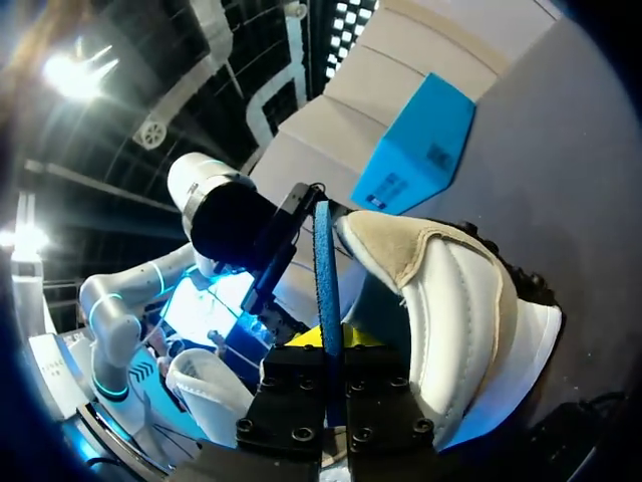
Q: Range to the spot at pixel (298, 194)?
A: About 0.18 metres.
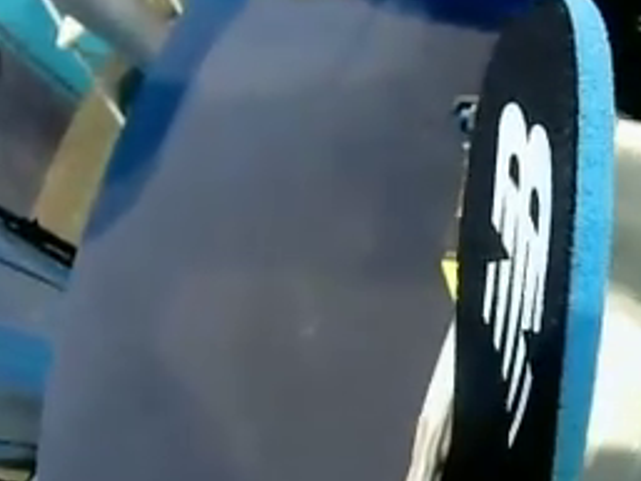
Q: Range to the spot at pixel (210, 315)?
A: About 0.30 metres.
